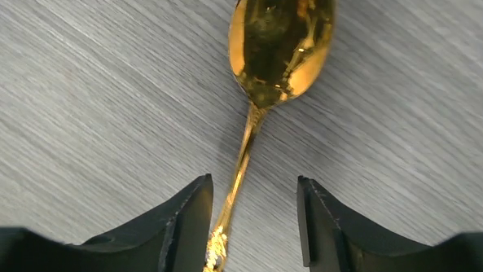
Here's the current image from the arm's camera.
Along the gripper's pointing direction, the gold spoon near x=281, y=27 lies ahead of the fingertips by 0.028 m.
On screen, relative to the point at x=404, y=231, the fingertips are higher.
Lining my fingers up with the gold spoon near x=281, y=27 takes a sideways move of 0.010 m to the right.
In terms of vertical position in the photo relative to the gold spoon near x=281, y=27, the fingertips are further down.
